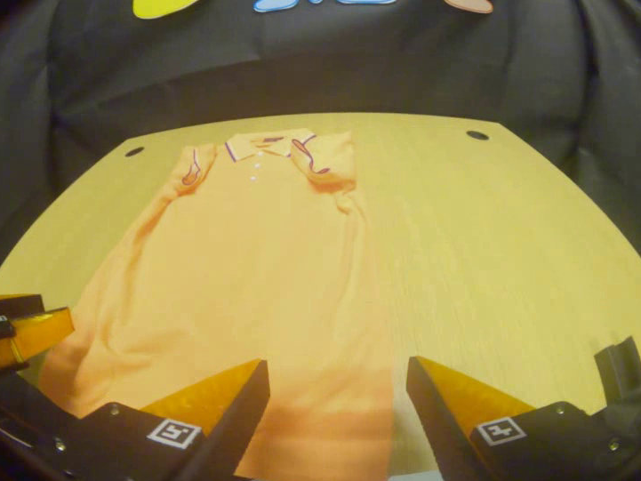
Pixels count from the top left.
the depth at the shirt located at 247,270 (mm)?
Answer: 276 mm
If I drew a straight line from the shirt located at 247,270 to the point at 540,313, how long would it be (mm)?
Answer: 297 mm
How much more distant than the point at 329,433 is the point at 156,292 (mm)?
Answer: 99 mm
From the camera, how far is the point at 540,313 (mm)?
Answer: 208 mm
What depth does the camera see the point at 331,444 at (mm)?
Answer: 146 mm
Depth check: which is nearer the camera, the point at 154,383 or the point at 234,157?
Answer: the point at 154,383
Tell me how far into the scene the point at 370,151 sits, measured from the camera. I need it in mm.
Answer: 477 mm
